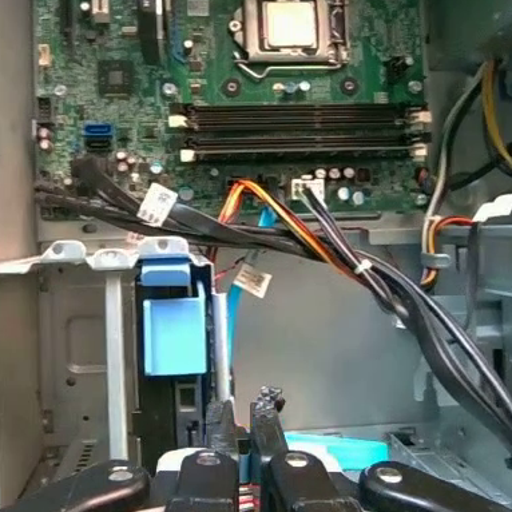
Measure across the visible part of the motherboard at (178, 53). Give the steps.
True span ≈ 24.2 cm
Endpoints: (38, 53), (423, 53)
Span in pixels = 423 − 38 = 385 px
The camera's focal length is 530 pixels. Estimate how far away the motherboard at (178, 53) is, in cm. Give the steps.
Depth = focal length × true span ÷ span in pixels = 530 × 24.2 ÷ 385 = 33.3 cm
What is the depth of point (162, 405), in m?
0.185
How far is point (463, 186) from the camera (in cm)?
34.4
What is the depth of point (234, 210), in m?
0.286
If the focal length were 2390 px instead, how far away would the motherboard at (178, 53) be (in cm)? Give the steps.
Depth = focal length × true span ÷ span in pixels = 2390 × 24.2 ÷ 385 = 150.2 cm
